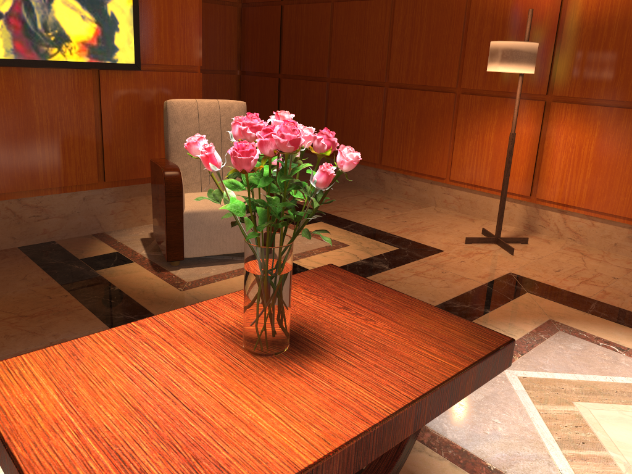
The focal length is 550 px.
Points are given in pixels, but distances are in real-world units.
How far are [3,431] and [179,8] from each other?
3.40 meters

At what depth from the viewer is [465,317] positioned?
2.85 meters

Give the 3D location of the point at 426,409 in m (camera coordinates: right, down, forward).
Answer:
(0.25, 0.44, 1.24)

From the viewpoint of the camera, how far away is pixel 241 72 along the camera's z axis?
693 centimetres

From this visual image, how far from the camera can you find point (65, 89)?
346 cm

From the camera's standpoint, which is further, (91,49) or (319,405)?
(91,49)

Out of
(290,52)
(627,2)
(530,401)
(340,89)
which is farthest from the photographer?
(290,52)

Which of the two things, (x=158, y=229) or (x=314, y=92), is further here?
(x=314, y=92)

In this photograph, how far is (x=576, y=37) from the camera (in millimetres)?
3960

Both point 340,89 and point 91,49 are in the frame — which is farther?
point 340,89

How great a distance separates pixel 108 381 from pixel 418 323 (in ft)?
2.74

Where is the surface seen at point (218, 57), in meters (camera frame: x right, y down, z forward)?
(-1.18, -1.92, 6.65)

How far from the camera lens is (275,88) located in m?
6.47

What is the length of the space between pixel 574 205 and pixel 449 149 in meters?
1.19

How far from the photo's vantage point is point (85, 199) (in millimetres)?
3745

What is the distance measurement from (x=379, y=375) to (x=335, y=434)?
248 mm

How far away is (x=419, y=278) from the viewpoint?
3.35 meters

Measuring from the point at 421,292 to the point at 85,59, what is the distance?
2520mm

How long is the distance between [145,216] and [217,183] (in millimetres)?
2950

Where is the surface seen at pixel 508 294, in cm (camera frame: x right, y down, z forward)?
(112, 46, 318)

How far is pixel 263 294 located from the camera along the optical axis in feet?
4.26

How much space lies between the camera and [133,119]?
150 inches

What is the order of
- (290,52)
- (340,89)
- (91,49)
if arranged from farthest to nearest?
(290,52) → (340,89) → (91,49)
